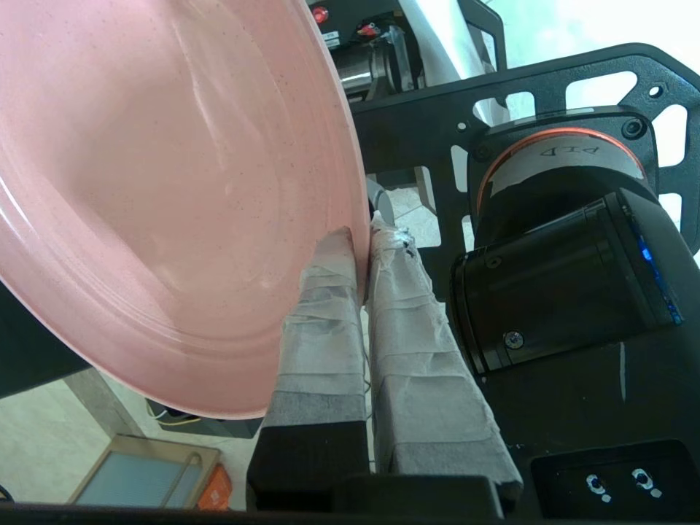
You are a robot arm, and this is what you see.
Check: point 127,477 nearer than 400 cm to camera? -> yes
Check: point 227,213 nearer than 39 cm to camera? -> yes
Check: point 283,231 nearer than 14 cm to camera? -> no
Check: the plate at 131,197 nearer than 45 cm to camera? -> yes
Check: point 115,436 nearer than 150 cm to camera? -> no
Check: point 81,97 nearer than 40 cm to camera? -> yes
